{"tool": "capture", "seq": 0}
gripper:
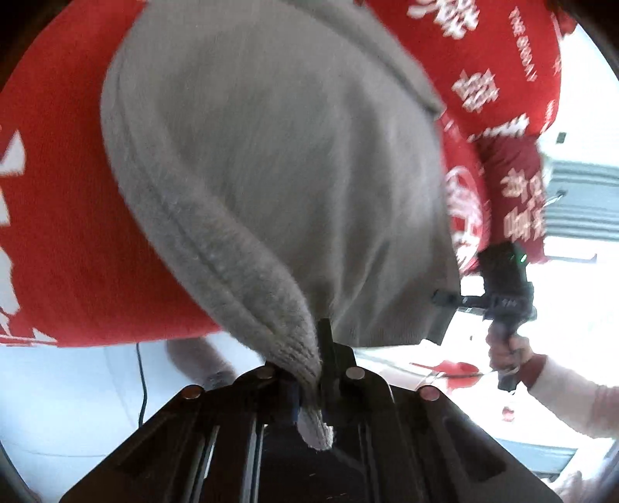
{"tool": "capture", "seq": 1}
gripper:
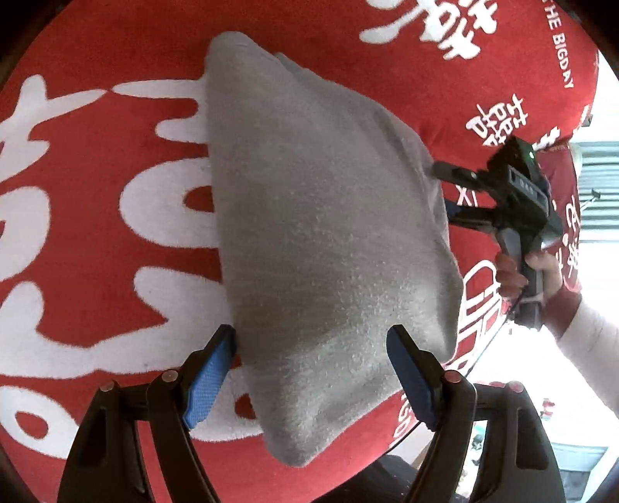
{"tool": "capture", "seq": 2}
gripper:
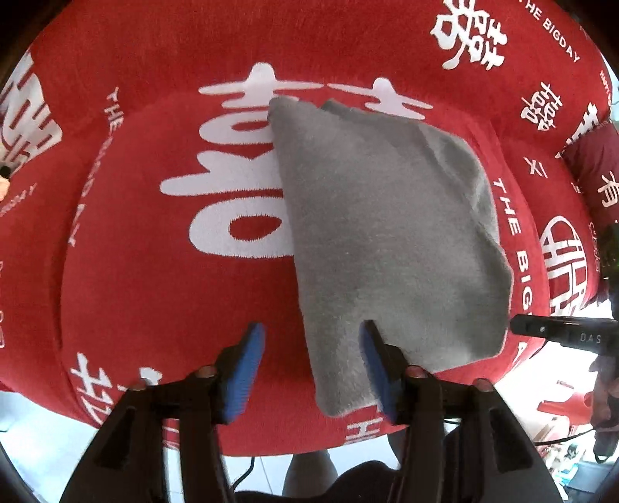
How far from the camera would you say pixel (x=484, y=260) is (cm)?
17.8cm
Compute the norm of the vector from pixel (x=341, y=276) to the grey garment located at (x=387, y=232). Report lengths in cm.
4.9cm
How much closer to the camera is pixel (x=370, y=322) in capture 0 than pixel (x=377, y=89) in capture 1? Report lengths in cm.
4.1cm
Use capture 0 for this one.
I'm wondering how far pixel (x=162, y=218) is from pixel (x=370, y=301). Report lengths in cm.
16.3cm
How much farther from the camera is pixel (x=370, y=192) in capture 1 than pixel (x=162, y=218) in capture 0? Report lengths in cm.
8.8cm
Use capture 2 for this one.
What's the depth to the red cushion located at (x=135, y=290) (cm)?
18.8cm
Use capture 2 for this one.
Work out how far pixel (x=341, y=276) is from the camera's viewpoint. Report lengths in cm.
15.6cm
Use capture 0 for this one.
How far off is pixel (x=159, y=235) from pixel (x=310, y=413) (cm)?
9.1cm
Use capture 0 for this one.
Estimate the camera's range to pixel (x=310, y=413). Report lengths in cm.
8.0cm
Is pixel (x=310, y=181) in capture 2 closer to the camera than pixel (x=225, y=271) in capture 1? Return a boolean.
False
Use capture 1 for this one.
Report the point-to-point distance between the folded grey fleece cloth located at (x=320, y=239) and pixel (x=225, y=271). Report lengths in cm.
5.9cm
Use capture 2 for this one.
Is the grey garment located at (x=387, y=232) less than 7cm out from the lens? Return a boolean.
False
